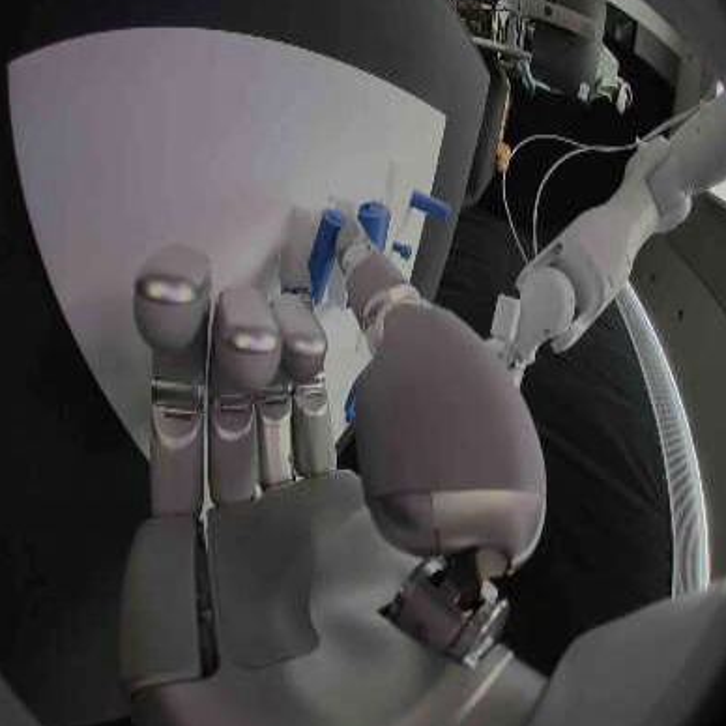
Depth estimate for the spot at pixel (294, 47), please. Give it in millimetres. 71mm
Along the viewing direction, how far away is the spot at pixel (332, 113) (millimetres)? 108mm
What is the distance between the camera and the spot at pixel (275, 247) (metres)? 0.119m
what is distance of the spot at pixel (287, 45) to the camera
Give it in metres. 0.068m
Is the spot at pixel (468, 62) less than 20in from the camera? yep
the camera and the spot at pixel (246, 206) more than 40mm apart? yep
